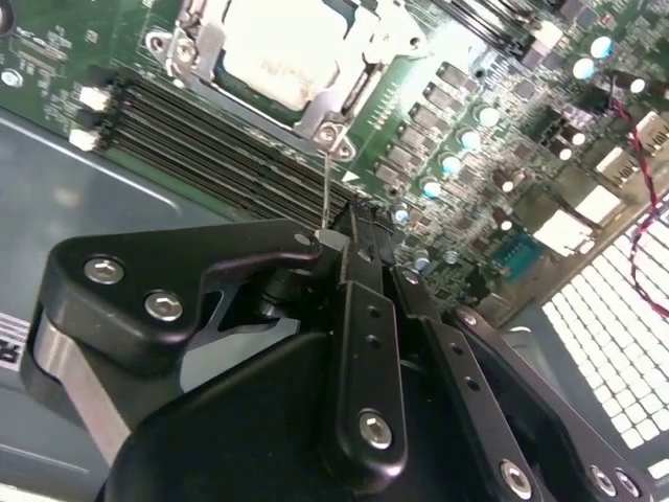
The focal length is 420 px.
How far from the camera would you say the spot at [467, 221] is? Reply in plain English.
The spot at [467, 221] sits about 21.9 cm away.
Straight-line distance, the spot at [589, 235] to the spot at [348, 154]? Reply in plain English.
~11.8 cm
What depth would a depth sensor at the camera report for the spot at [587, 115]? Reply in plain English.
It's about 18.7 cm away.
Estimate the distance between the camera and the spot at [310, 217]. Reply in plain English.
Approximately 21.8 cm.
The spot at [589, 235] is how far from the camera? Reply in plain English.
Looks like 18.9 cm.
What's the camera's distance to the spot at [348, 154]? Reply in plain English.
Roughly 20.1 cm.
Find the depth of the spot at [51, 130]. Reply in plain English.
About 19.6 cm.
